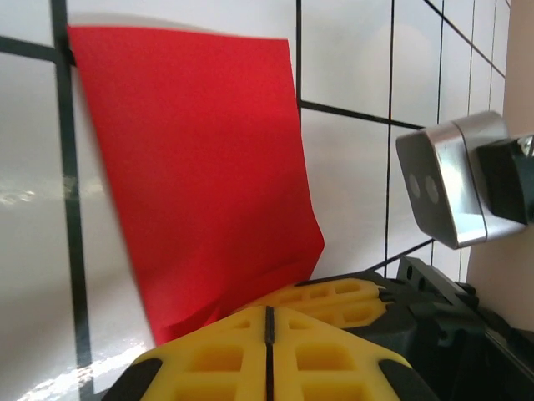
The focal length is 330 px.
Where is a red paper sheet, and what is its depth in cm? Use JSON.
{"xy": [193, 110], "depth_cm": 11.8}
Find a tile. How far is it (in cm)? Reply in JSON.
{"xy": [345, 33], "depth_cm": 18.2}
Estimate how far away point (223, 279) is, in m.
0.13
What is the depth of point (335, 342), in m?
0.07
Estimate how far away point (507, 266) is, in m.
0.12
